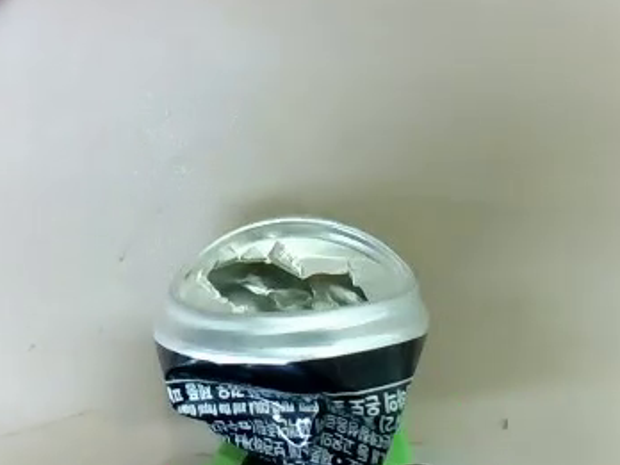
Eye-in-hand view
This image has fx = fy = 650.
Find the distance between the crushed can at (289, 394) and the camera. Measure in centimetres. I'd say 11.6 cm.
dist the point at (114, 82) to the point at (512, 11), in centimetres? Estimated: 9.5 cm.
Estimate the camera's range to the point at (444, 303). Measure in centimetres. Around 16.7 cm.
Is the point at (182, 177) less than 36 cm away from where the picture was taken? yep
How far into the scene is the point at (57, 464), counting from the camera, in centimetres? 17.9 cm, roughly.
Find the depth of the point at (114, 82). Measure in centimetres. Maybe 14.4 cm.
